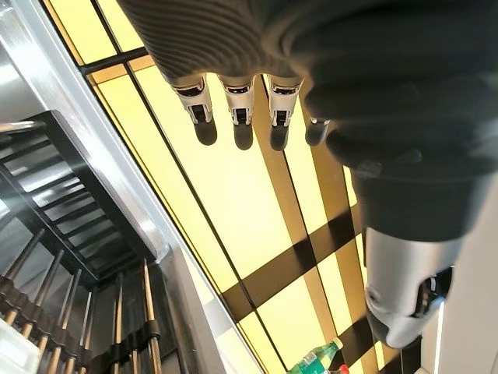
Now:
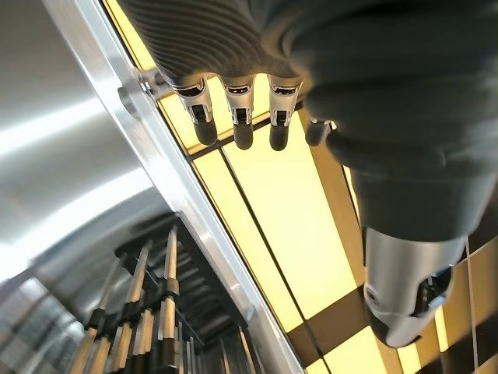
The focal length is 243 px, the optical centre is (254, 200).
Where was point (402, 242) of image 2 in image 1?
on the gripper
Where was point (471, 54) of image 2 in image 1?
on the gripper
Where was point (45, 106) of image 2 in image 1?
out of view
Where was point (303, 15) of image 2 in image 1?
on the gripper
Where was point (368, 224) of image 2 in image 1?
on the gripper
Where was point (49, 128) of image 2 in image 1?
out of view
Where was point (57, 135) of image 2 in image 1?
out of view
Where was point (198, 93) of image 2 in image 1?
on the gripper
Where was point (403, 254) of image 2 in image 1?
on the gripper
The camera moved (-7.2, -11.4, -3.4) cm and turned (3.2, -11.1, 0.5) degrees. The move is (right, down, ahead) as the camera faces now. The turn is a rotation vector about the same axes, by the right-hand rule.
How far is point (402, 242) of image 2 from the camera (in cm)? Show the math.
Match in image 1: it moves with the camera, so can't triangulate
Depth ≈ 6.8 cm
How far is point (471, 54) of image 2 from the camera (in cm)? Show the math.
Match in image 1: it moves with the camera, so can't triangulate
Depth ≈ 4.3 cm
